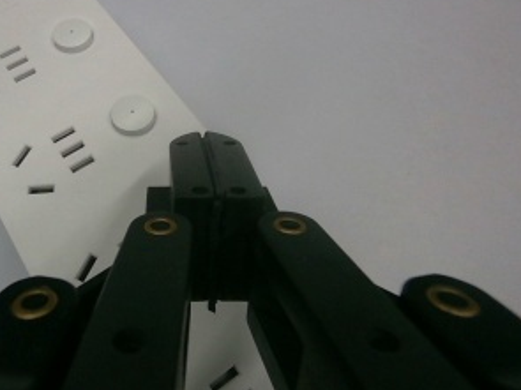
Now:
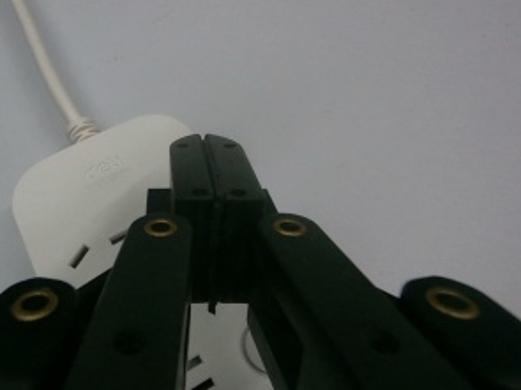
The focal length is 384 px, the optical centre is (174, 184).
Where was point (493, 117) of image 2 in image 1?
out of view
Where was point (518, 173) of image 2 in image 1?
[378, 14]
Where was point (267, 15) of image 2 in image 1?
out of view
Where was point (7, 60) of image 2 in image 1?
out of view
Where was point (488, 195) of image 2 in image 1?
[352, 31]
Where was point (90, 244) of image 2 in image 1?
out of view
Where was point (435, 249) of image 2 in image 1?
[303, 74]
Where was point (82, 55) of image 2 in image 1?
out of view
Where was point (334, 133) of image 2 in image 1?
out of view
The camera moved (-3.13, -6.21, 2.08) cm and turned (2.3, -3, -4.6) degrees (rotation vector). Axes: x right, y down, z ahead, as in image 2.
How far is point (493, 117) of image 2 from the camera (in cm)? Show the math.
Match in image 1: out of view, so can't triangulate
Estimated depth ≈ 17.5 cm
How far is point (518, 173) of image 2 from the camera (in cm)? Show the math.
Match in image 1: (378, 14)
Lens distortion: small
Without the rotation = (378, 14) rotated by (-2.3, 3, 4.6) degrees = (414, 45)
Disparity in y = 45 - 173 = -128 px
Pixels from centre = 45 - 184 = -139 px
Depth = (focal length * move down - pixels from centre * move ahead) / disparity = (384 * (-6.21) - (-139) * 2.08) / (-128) = (-2384.64 - (-289.12)) / (-128) = -2095.52 / (-128) = 16.4 cm
